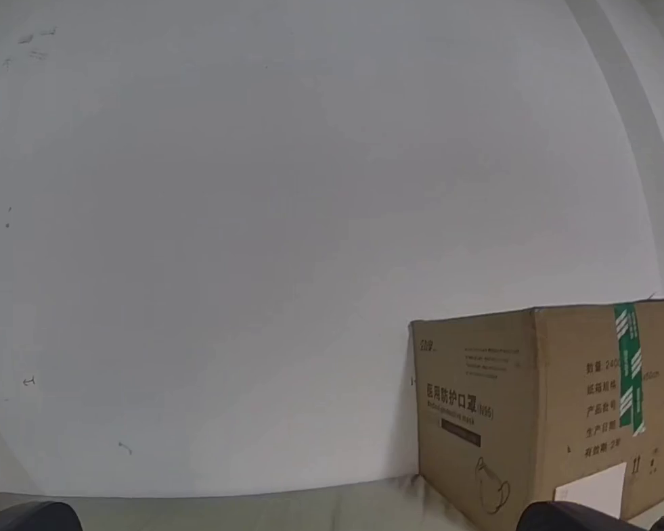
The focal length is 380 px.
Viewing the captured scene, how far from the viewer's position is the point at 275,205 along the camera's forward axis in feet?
3.940

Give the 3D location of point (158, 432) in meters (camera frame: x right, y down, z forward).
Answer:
(-0.522, 0.493, 0.997)

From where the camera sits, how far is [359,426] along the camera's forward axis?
1.112 meters

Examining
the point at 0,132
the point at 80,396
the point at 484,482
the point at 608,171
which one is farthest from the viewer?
the point at 608,171

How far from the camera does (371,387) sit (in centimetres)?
114.4

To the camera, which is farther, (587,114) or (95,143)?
(587,114)

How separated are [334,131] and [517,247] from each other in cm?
76.2

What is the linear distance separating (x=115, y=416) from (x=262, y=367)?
49.1cm

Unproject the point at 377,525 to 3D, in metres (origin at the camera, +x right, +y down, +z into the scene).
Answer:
(0.122, 0.605, 0.763)

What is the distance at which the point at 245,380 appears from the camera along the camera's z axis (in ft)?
3.542

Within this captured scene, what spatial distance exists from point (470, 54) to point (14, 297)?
197.6 centimetres

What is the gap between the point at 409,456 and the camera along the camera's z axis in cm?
111.8

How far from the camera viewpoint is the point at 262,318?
1126 millimetres

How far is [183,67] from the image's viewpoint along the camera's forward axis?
1249mm

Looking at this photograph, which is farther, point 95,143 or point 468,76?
point 468,76

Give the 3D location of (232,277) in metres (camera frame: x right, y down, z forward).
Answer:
(-0.299, 0.033, 1.133)

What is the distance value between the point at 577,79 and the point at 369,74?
111.6 cm

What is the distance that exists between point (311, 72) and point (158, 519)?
5.024 feet

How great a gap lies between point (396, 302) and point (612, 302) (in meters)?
1.003

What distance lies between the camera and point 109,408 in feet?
3.223

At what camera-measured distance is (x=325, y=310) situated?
1165mm

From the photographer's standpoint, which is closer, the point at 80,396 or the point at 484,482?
the point at 484,482

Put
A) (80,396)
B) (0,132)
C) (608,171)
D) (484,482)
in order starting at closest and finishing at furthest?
(484,482) < (80,396) < (0,132) < (608,171)
